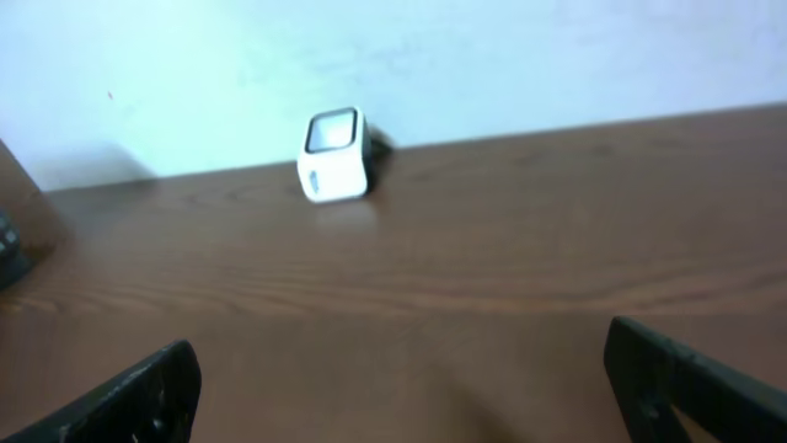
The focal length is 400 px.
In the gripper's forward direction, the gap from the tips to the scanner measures 40.7 cm.
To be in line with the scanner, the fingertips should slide 7.3 cm left.
